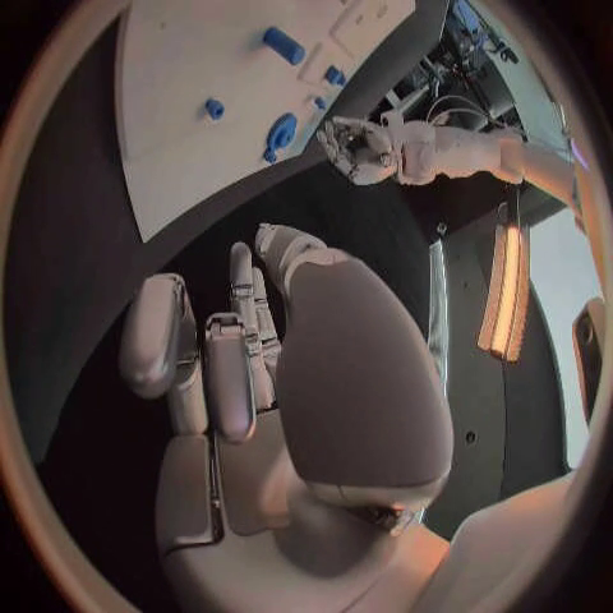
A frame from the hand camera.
(1) Tell me how far into the scene the spot at (193, 193) sits, measured from the camera. Answer in cm. Just the number.
Solution: 19.1
(2) What's the depth to the spot at (252, 130), in cm? Just the number.
Solution: 19.0
(3) What's the z-distance of the spot at (211, 167) from the camera, in cm? Just the number.
Solution: 18.5
(4) Which of the two, the spot at (202, 188) or the spot at (197, 166), is further from the camera?
Solution: spot at (202, 188)
(5) How far off is the spot at (268, 119) from whoever took this picture, in cm? Just the number.
Solution: 19.4
(6) How far back from the lens is the spot at (181, 137), in cm? Just the number.
Solution: 11.1
